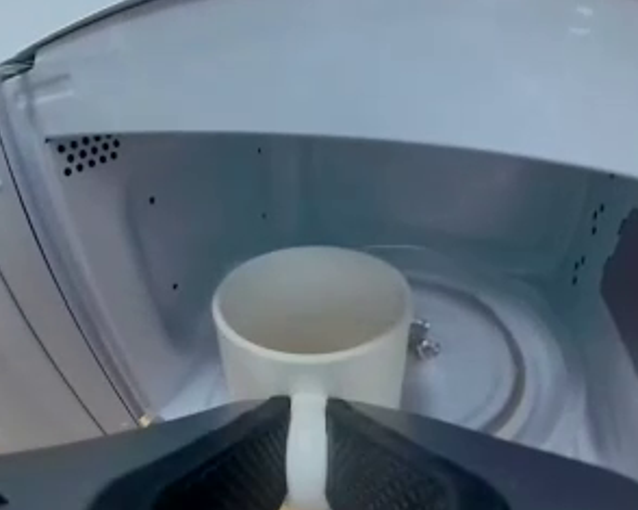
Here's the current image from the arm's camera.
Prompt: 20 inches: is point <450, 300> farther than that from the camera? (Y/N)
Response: N.

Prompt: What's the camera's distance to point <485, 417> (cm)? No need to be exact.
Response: 19 centimeters.

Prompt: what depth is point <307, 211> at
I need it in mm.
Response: 373 millimeters.

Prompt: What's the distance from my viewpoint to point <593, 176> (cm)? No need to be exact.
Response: 24 centimeters.

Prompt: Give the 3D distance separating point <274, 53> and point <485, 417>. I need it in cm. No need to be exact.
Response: 23 centimeters.

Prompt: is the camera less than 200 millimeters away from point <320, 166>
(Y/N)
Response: N.

